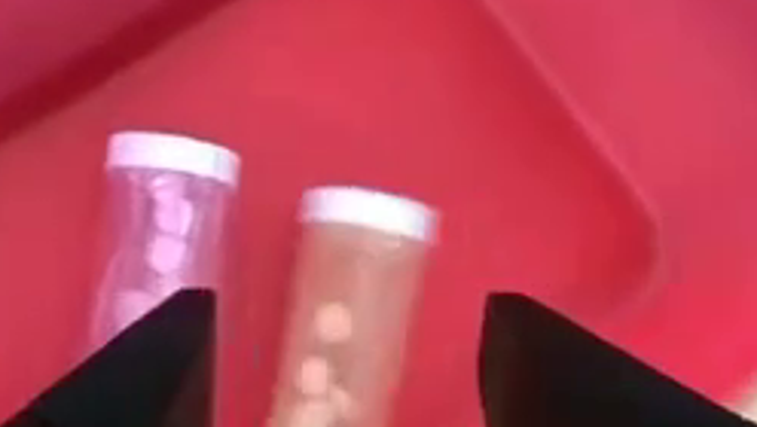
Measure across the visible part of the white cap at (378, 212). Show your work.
Real size ≈ 2.6 cm
Edge pixels: (305, 200), (434, 221)
Size in the image = √((434 − 305)² + (221 − 200)²) = 131 px
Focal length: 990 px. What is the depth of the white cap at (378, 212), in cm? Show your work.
Distance from the camera = focal length × real size / size in the image = 990 × 2.6 / 131 = 19.6 cm
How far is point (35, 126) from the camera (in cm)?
20.4
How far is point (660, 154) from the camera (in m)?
0.216
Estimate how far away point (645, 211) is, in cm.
21.9
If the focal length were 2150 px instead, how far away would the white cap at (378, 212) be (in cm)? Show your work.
Distance from the camera = focal length × real size / size in the image = 2150 × 2.6 / 131 = 42.7 cm
